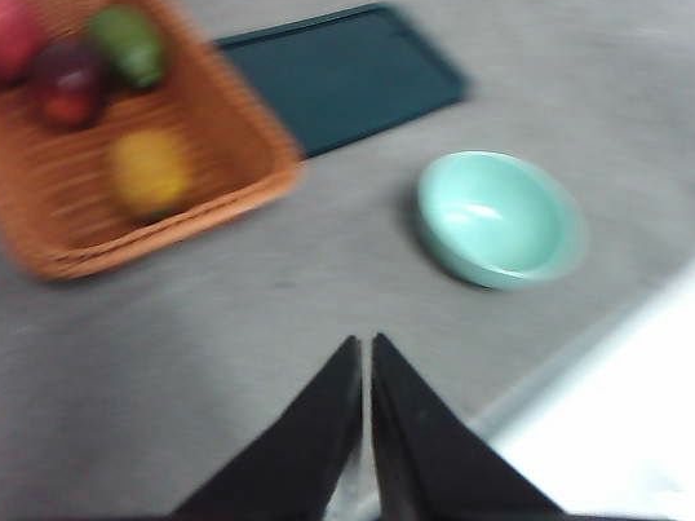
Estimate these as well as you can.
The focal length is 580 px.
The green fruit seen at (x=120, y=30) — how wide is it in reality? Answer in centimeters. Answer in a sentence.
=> I'd put it at 4.7 centimeters.
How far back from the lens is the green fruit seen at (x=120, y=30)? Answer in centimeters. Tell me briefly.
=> About 46.3 centimeters.
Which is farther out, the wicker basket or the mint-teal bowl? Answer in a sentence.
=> The mint-teal bowl sits farther back.
